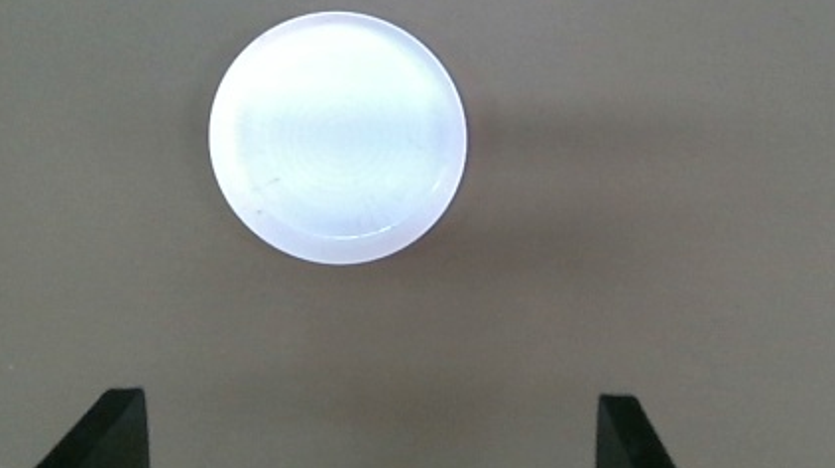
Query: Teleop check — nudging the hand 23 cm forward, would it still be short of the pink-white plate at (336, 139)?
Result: Yes.
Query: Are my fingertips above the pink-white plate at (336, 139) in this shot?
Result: No.
